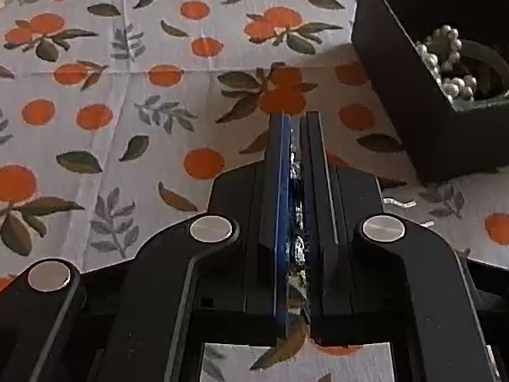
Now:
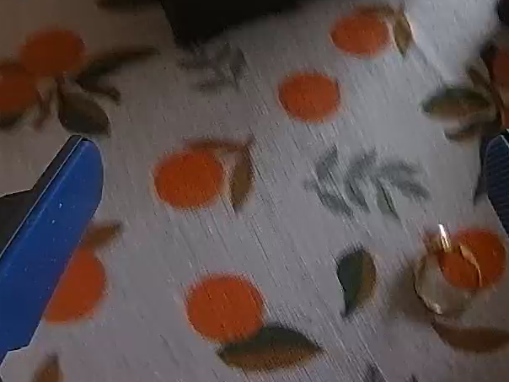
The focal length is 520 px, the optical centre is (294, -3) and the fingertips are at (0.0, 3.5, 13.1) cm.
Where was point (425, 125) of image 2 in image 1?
out of view
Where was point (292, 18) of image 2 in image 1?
[492, 176]
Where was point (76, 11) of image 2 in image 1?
[343, 144]
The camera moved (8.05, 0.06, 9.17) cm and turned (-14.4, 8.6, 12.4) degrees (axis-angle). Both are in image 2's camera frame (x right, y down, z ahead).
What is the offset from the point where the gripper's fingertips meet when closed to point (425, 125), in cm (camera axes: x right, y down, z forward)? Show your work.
In image 1: out of view, so can't triangulate
Depth ≈ 16.6 cm
Right of the camera ≈ 4.4 cm
Down from the camera ≈ 4.3 cm
From the fingertips = (right, down, depth) − fingertips = (4.4, 4.3, 16.6) − (0.0, 3.5, 13.1) = (4.4, 0.8, 3.5) cm
Is that point where the fingertips would close? no
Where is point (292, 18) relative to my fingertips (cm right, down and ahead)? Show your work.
In image 1: (492, 176)
Lens distortion: too large to triangulate
Depth ≈ 19.7 cm
Right of the camera = (x − centre x) × depth / focal length = (292 − 294) × 19.7 / 520 = -0.1 cm
Down from the camera = (y − centre y) × depth / focal length = (18 − (-3)) × 19.7 / 520 = 0.8 cm
From the fingertips = (right, down, depth) − fingertips = (-0.1, 0.8, 19.7) − (0.0, 3.5, 13.1) = (-0.1, -2.7, 6.6) cm
Is that point where the fingertips would close? no
